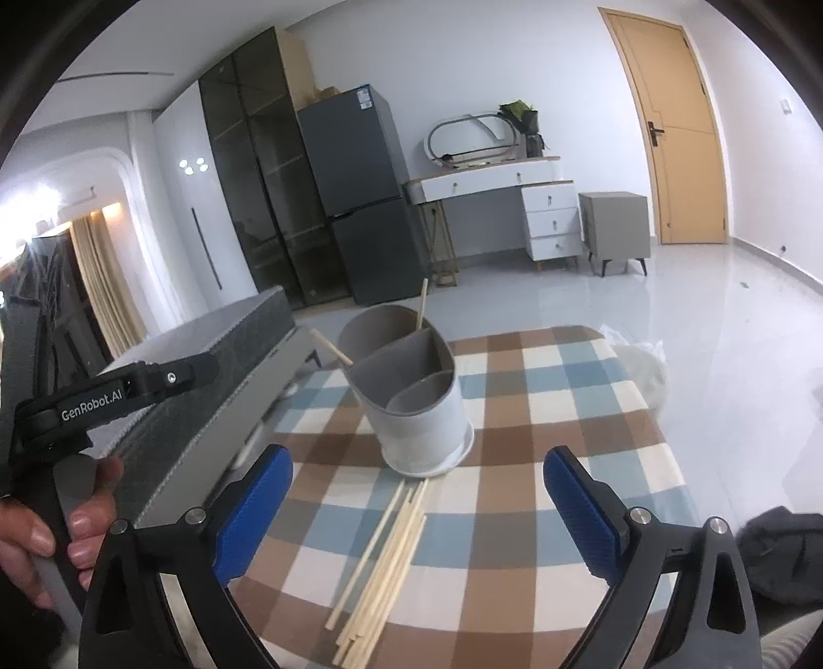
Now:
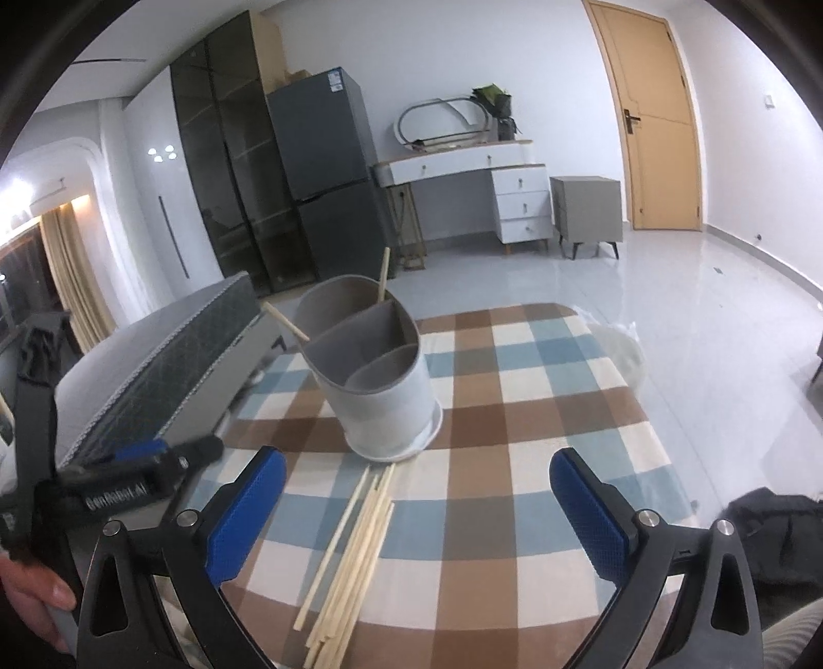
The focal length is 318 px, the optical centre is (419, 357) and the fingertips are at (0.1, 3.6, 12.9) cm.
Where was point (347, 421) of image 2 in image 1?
[384, 438]
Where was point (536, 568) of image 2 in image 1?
[555, 577]
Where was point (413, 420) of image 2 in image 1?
[446, 439]
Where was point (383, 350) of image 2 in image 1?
[421, 375]
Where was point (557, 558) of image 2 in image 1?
[575, 568]
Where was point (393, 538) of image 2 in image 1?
[424, 547]
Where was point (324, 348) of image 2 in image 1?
[367, 372]
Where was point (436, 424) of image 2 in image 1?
[468, 443]
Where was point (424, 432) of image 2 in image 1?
[457, 450]
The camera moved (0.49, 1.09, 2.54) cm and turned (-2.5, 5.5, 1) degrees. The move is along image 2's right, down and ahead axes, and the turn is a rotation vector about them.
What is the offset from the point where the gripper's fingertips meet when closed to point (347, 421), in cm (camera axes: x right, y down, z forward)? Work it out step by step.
Match in image 1: (384, 438)
Lens distortion: small
With the camera's turn undone = (384, 438) rotated by (2.5, -5.5, -1) degrees = (355, 425)
Parallax in x = 355 - 347 = 8 px, too small to triangulate
Depth ~ 29.6 cm
Right of the camera ~ -6.9 cm
Down from the camera ~ 6.1 cm
Offset = (right, down, depth) - fingertips = (-6.9, 6.1, 29.6) - (0.1, 3.6, 12.9) = (-7.0, 2.5, 16.7) cm
Would closing now pinch that exact spot? no
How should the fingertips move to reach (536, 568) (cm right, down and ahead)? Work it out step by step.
Match in image 1: (555, 577)
Lens distortion: too large to triangulate
Depth ~ 19.8 cm
Right of the camera ~ 9.3 cm
Down from the camera ~ 16.6 cm
Offset = (right, down, depth) - fingertips = (9.3, 16.6, 19.8) - (0.1, 3.6, 12.9) = (9.2, 13.0, 6.9) cm
Would closing now pinch that exact spot? no
